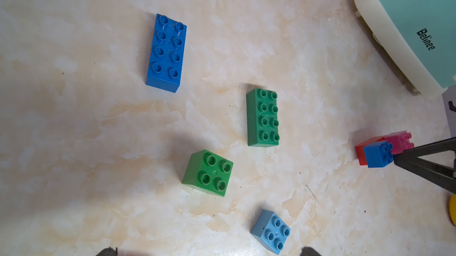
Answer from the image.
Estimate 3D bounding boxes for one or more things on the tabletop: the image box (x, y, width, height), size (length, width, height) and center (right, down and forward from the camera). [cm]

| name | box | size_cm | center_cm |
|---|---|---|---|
| green toy brick | [182, 150, 51, 46] | [3.5, 3.1, 4.2] | [-2.3, 4.3, 17.9] |
| light blue toy brick | [250, 210, 40, 45] | [3.3, 3.3, 2.2] | [4.8, 11.3, 21.2] |
| green toy brick | [246, 88, 33, 59] | [6.2, 3.4, 2.3] | [3.9, -0.7, 24.1] |

